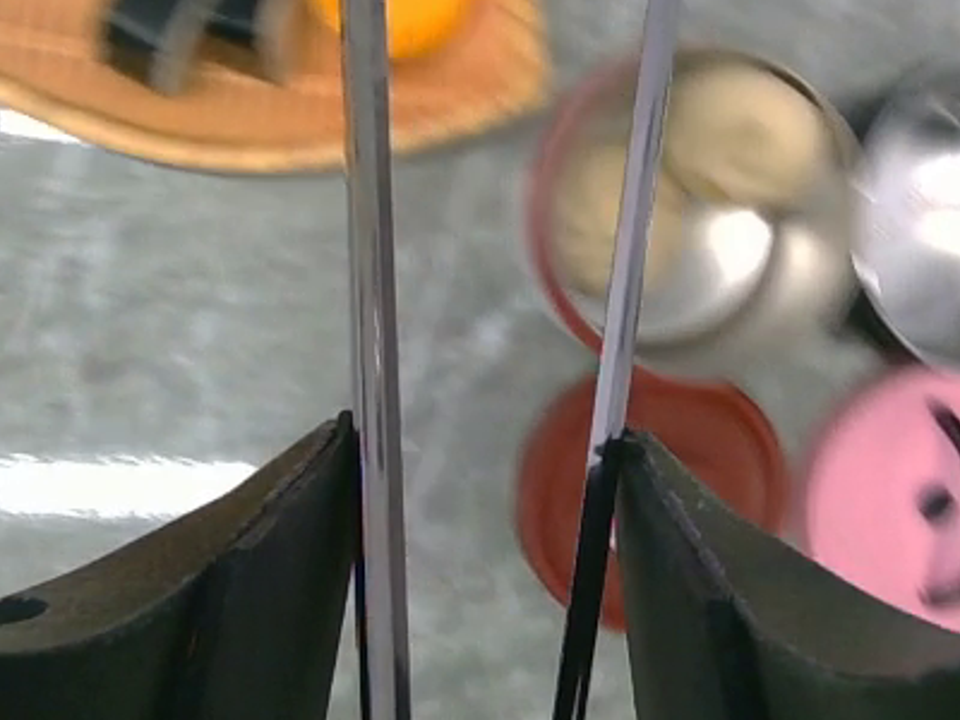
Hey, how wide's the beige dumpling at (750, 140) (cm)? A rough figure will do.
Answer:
5 cm.
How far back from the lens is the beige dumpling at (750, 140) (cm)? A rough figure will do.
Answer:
30 cm.
